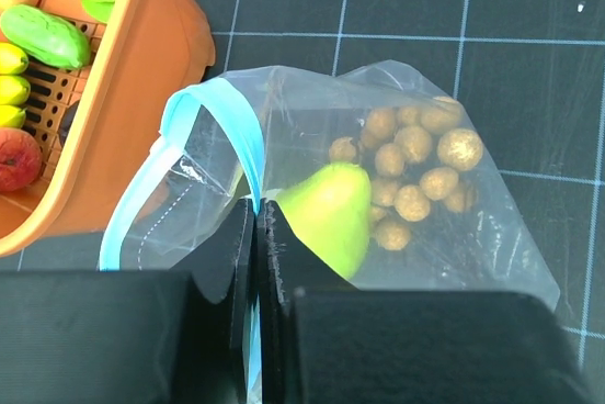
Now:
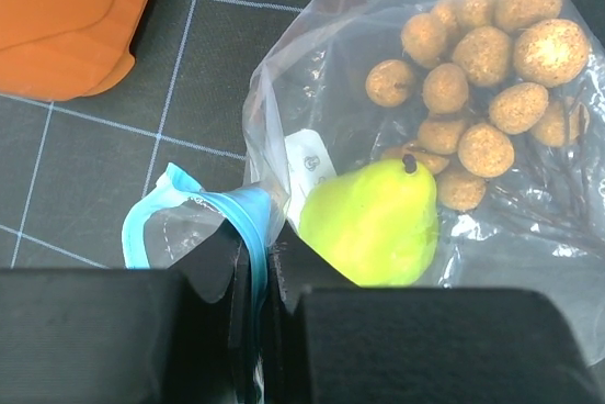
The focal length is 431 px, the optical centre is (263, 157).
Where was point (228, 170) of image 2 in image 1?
hidden
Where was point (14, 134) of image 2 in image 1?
[77, 252]
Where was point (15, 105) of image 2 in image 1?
hidden
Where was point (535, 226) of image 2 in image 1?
hidden
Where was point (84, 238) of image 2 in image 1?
hidden
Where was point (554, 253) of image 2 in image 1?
hidden
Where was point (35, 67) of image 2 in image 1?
[105, 216]
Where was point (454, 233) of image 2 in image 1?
hidden
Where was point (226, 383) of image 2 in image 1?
on the gripper
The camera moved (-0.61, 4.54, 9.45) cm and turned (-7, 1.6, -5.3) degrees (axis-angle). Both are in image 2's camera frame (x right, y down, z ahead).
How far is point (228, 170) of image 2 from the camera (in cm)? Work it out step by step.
Same point in image 1: hidden, so can't triangulate
Depth: about 30.2 cm
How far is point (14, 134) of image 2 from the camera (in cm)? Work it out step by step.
Same point in image 1: (77, 252)
Lens distortion: small
Corrected for the turn = (77, 252) rotated by (7, -1.6, 5.3) degrees = (60, 181)
Disparity in y = 181 - 134 = 47 px
Pixels from centre = 181 - 157 = 24 px
Depth = (focal length * move down - pixels from centre * move ahead) / disparity = (431 * 4.54 - 24 * 9.45) / 47 = (1956.74 - 226.8) / 47 = 1729.94 / 47 = 36.8 cm
